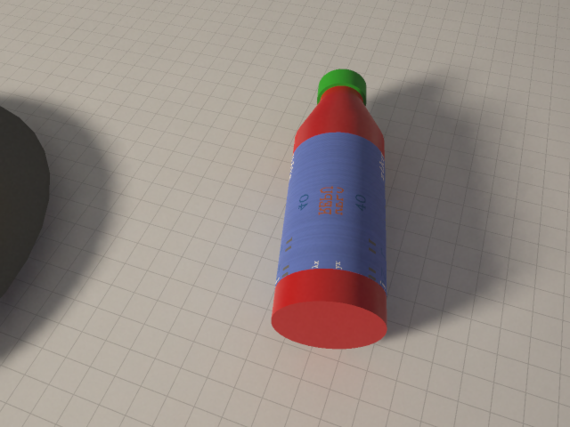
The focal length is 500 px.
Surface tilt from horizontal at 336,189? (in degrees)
1 degree
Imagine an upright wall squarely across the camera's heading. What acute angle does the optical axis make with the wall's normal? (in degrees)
54 degrees
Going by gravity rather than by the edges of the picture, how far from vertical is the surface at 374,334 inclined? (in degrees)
0 degrees
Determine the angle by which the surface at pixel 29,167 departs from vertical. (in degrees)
75 degrees
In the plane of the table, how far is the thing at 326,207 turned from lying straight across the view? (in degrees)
84 degrees
